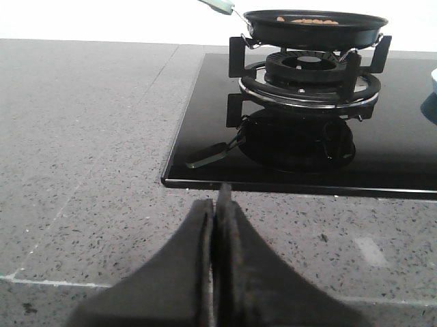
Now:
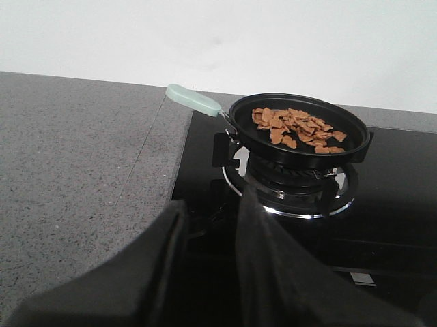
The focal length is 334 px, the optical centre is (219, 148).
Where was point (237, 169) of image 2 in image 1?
[253, 79]
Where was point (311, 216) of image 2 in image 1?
[333, 107]
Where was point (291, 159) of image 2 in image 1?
[313, 38]
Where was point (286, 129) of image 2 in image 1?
hidden
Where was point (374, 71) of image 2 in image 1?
[385, 10]
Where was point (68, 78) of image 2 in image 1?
[81, 38]
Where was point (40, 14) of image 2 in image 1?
out of view
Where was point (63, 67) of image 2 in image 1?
[76, 28]
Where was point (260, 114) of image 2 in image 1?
hidden
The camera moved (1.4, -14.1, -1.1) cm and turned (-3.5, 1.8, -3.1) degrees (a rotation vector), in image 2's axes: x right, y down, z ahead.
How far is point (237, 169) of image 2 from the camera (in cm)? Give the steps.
In image 1: (253, 79)
Lens distortion: small
With the camera's turn undone = (253, 79) rotated by (3.5, -1.8, 3.1) degrees = (247, 59)
Disparity in y = 59 - 169 = -110 px
Pixels from centre = 59 - 148 = -89 px
Depth = (focal length * move down - pixels from centre * move ahead) / disparity = (334 * (-14.1) - (-89) * (-1.1)) / (-110) = (-4709.4 - 97.9) / (-110) = -4807.3 / (-110) = 43.7 cm
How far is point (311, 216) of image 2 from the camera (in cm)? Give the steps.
In image 1: (333, 107)
Lens distortion: small
With the camera's turn undone = (333, 107) rotated by (3.5, -1.8, 3.1) degrees = (325, 93)
Disparity in y = 93 - 216 = -123 px
Pixels from centre = 93 - 148 = -55 px
Depth = (focal length * move down - pixels from centre * move ahead) / disparity = (334 * (-14.1) - (-55) * (-1.1)) / (-123) = (-4709.4 - 60.5) / (-123) = -4769.9 / (-123) = 38.8 cm
